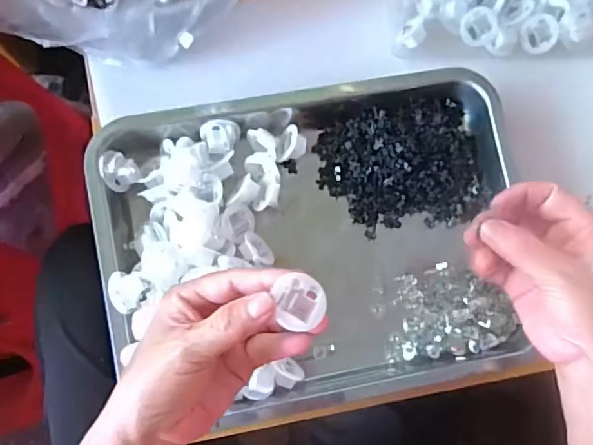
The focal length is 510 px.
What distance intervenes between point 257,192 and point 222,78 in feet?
0.46

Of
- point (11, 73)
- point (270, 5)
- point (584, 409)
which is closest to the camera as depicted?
point (584, 409)

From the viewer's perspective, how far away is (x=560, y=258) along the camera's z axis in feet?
1.02

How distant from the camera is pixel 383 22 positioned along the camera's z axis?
0.53 meters

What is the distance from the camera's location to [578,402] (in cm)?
33.0

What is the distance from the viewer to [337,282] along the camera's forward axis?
1.546 feet

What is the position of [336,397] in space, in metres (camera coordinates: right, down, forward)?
(0.037, 0.160, 0.444)

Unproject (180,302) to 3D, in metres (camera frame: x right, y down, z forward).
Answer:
(-0.072, 0.052, 0.323)

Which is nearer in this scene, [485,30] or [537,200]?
[537,200]

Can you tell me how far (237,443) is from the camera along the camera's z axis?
0.57 m

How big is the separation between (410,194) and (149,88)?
0.894ft

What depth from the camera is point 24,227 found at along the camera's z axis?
122.3 cm

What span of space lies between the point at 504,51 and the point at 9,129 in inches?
44.03

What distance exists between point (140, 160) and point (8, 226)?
889 millimetres

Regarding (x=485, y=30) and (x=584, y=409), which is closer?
(x=584, y=409)

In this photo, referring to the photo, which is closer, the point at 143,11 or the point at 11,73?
the point at 143,11

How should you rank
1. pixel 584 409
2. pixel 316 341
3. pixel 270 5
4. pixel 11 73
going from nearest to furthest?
1. pixel 584 409
2. pixel 316 341
3. pixel 270 5
4. pixel 11 73

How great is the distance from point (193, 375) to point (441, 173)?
30.0 centimetres

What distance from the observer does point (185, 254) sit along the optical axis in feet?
1.46

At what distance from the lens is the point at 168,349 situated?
11.74 inches

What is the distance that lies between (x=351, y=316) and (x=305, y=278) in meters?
0.17

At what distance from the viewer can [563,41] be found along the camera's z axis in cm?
52.2

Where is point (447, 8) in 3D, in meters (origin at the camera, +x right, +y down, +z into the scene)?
(0.150, -0.206, 0.523)
